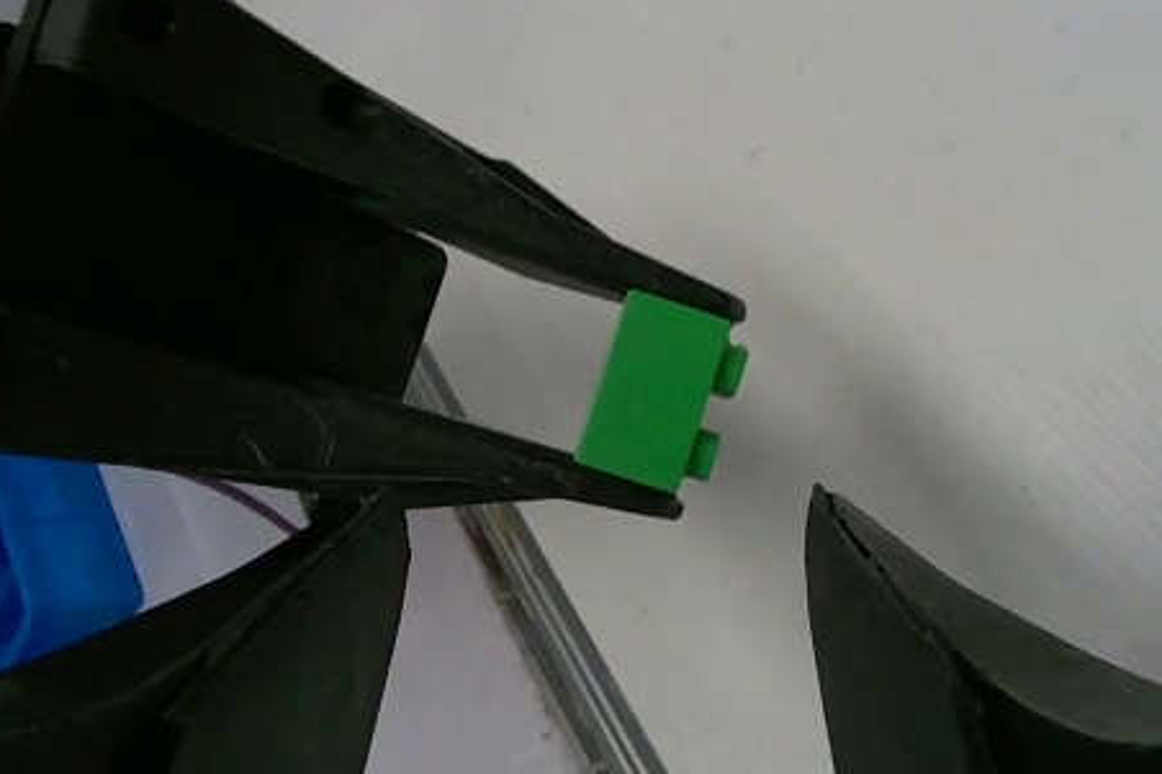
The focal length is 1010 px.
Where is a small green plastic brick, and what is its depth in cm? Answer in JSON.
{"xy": [674, 356], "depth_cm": 17.8}
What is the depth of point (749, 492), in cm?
39.4
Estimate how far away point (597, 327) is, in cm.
45.4
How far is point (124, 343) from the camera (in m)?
0.160
